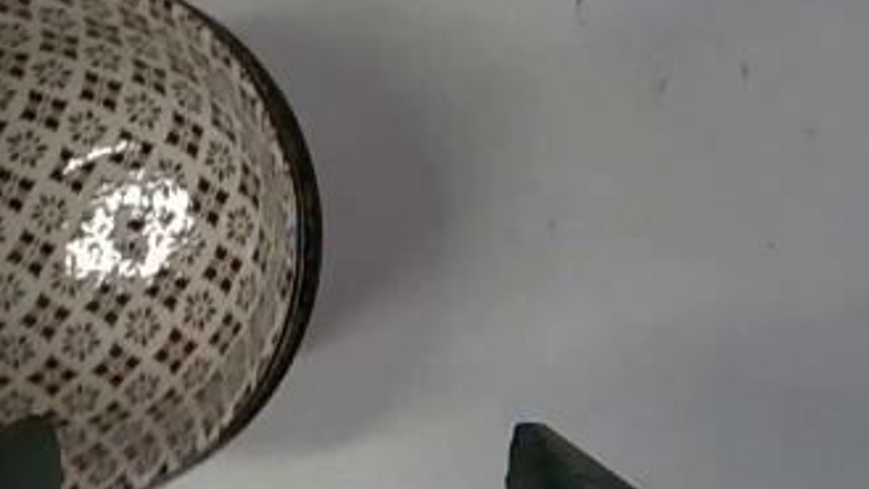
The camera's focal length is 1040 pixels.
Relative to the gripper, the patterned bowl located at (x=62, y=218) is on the left.
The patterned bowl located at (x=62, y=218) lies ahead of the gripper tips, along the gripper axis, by 11cm.
